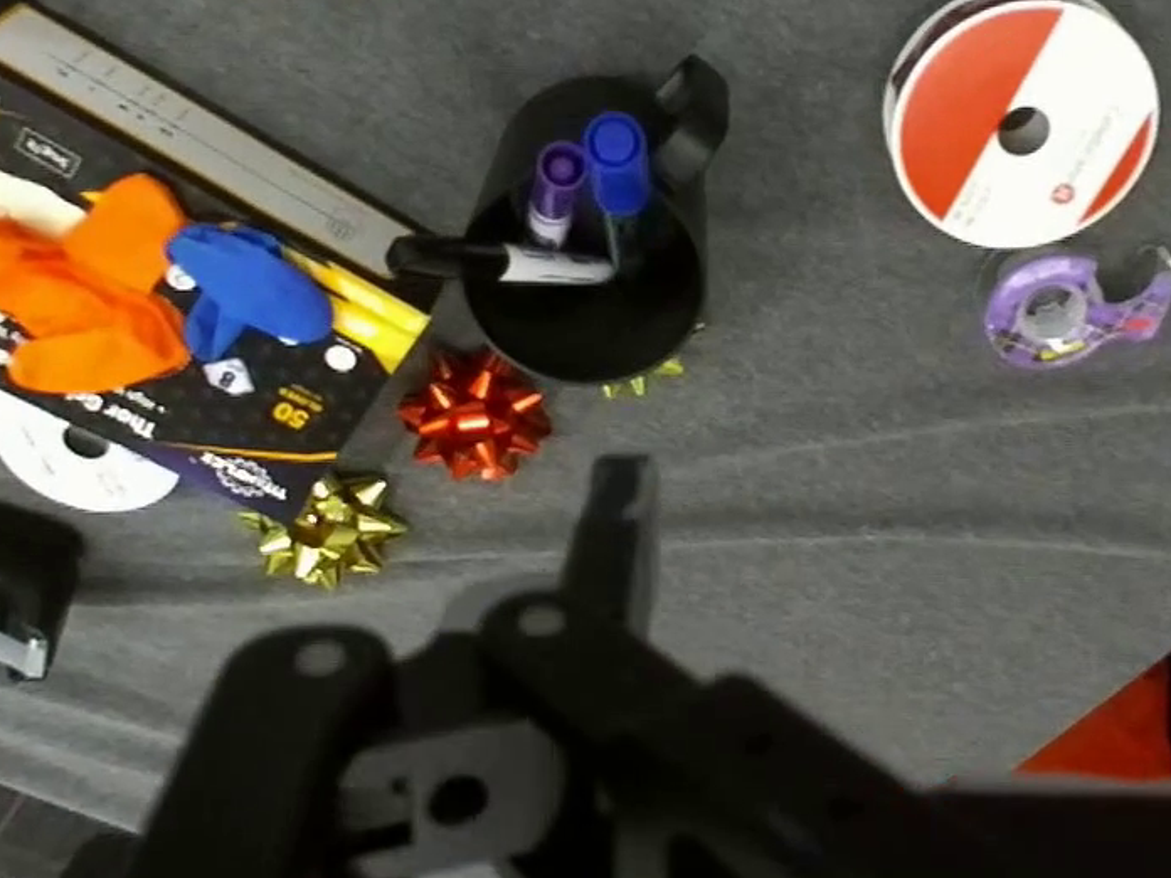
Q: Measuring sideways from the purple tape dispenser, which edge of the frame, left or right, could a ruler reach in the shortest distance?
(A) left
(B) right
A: (B) right
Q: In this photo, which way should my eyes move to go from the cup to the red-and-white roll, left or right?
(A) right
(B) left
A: (A) right
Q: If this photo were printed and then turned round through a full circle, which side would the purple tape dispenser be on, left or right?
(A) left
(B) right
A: (B) right
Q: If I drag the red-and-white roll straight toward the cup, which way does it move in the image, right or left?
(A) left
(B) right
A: (A) left
